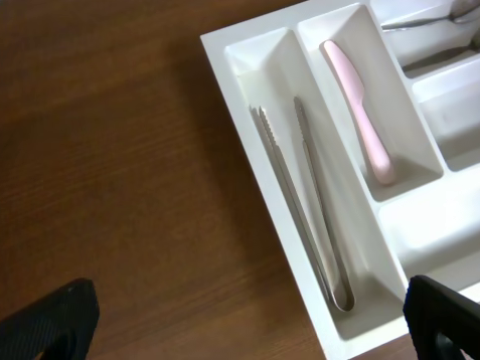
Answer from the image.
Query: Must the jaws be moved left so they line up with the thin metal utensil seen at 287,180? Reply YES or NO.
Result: NO.
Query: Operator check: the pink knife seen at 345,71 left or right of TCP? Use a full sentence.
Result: Horizontally, the pink knife seen at 345,71 is offset from the gripper to the right.
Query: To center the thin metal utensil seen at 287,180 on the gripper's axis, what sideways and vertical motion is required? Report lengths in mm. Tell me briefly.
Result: You'd move 37 millimetres to the right and 85 millimetres down.
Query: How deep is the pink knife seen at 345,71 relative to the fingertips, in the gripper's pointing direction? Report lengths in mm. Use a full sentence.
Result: The approach-axis offset between the TCP and the pink knife seen at 345,71 is 317 millimetres.
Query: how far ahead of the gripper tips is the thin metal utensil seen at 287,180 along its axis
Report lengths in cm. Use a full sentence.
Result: The remaining forward travel before the fingers are even with the thin metal utensil seen at 287,180 is 24.9 centimetres.
